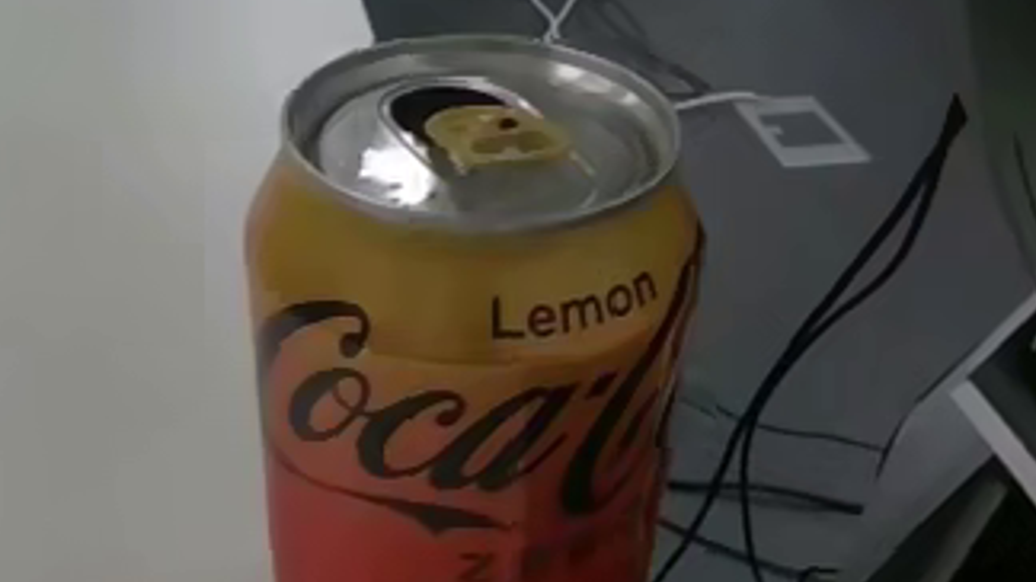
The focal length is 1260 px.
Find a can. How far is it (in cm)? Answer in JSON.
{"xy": [474, 327], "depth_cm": 15.5}
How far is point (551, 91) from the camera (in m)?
0.181
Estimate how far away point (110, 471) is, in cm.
28.9
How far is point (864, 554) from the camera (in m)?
0.563
